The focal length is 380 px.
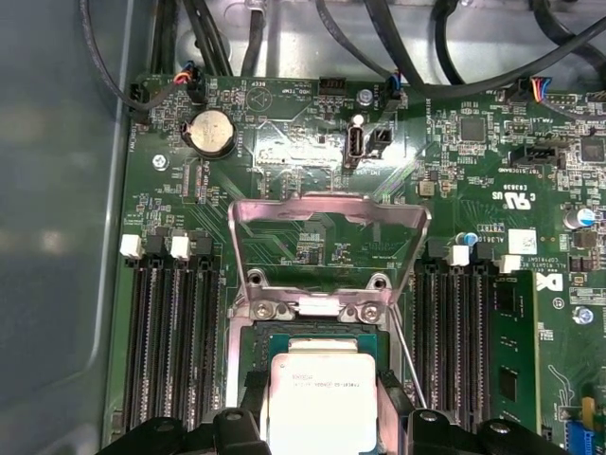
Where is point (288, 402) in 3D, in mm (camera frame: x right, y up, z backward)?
(-5, -68, -150)

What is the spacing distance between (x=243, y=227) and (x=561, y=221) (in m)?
0.15

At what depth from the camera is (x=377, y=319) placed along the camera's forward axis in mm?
161

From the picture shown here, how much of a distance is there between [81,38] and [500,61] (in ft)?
0.65

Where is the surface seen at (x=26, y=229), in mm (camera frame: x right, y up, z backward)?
(-85, 0, -115)

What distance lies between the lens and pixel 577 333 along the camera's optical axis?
16.7 centimetres

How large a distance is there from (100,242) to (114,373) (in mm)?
57

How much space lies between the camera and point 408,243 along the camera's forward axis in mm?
171

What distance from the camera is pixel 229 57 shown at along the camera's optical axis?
19.8 cm

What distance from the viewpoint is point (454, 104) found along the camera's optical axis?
18.0 cm

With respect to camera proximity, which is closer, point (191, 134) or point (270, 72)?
point (191, 134)

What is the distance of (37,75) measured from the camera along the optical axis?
0.385 ft

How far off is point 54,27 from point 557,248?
22.0cm

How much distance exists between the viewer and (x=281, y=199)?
0.565ft

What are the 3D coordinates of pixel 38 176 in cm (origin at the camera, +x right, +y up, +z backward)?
(-8.4, 1.8, -11.9)

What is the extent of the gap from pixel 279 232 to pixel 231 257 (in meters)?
0.02

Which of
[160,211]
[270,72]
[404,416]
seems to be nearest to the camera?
[404,416]

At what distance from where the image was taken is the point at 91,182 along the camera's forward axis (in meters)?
0.15

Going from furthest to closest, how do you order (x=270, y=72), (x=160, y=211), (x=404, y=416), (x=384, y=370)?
(x=270, y=72), (x=160, y=211), (x=384, y=370), (x=404, y=416)

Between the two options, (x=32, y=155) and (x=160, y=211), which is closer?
(x=32, y=155)

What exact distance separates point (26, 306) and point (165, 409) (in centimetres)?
7.4

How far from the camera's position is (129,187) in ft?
0.57
